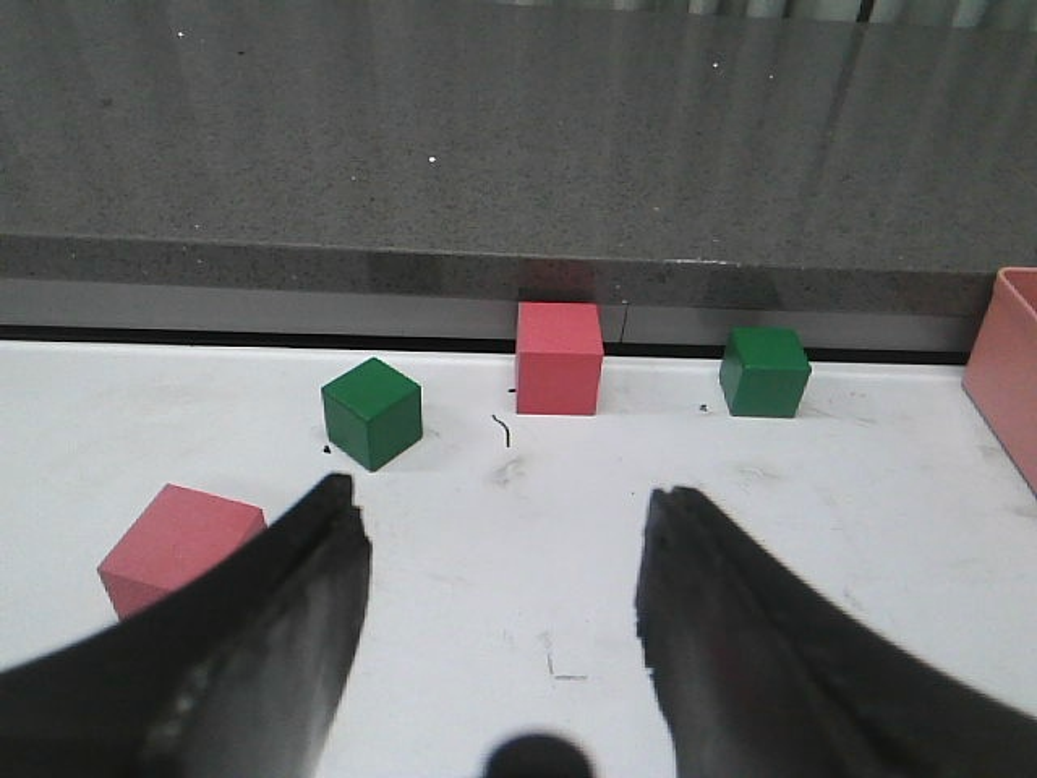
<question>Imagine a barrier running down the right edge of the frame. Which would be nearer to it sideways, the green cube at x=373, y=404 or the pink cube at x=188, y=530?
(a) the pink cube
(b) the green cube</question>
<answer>(b)</answer>
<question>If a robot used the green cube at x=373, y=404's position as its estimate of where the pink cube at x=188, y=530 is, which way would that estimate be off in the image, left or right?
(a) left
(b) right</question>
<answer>(b)</answer>
